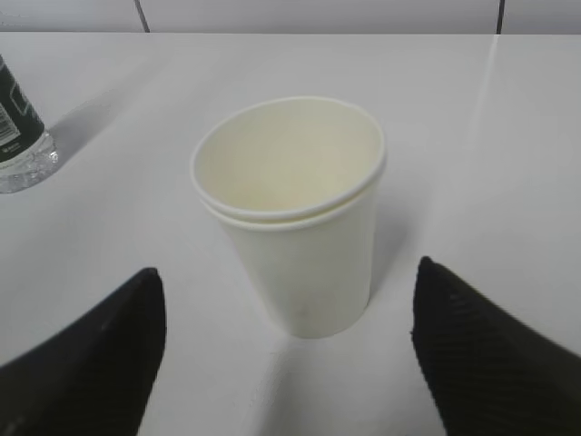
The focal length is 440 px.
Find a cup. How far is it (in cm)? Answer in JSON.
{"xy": [287, 172], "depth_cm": 20.0}
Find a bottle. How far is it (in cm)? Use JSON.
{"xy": [29, 154], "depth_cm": 33.0}
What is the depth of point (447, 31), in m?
0.427
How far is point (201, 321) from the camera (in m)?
0.222
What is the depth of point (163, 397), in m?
0.196
